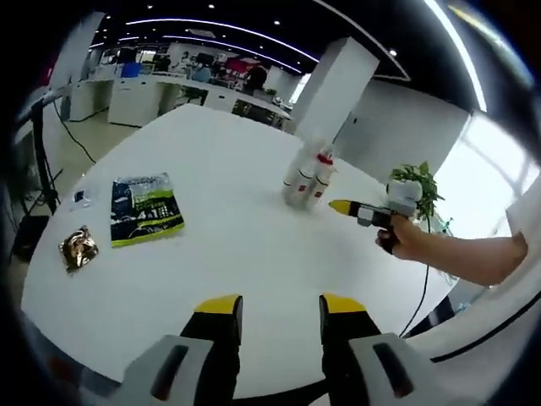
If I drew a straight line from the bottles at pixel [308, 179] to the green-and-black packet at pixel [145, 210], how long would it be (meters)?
Best guess: 0.320 meters.
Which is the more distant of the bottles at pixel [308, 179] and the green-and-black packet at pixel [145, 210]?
The bottles is the more distant one.
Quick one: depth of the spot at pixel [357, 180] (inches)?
It's roughly 39.7 inches from the lens.
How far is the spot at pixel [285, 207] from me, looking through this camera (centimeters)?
It's about 40.2 centimeters away.
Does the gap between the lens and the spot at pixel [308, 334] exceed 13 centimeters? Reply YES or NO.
YES
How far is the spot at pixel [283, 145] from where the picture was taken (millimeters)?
Approximately 801 millimeters.
